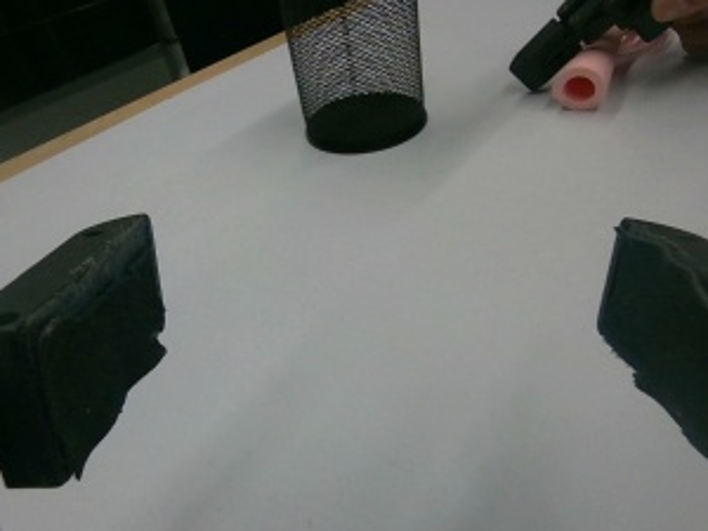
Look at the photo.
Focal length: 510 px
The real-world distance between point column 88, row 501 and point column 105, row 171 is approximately 27 cm.
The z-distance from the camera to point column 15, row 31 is 145 cm.
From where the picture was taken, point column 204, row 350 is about 21 cm away.
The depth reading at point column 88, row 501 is 17 cm.
